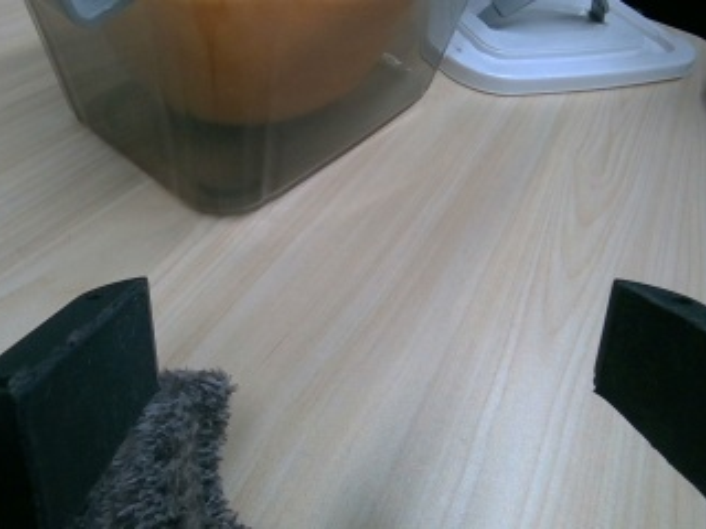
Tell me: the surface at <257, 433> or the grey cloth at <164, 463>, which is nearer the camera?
the grey cloth at <164, 463>

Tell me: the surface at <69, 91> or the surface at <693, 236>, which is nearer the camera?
the surface at <69, 91>

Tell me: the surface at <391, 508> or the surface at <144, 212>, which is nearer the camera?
the surface at <391, 508>

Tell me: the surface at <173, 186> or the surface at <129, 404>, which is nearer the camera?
the surface at <129, 404>

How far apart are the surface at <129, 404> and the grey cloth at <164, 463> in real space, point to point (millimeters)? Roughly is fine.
approx. 65 millimeters

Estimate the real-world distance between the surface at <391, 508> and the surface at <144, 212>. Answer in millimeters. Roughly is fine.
approx. 160 millimeters

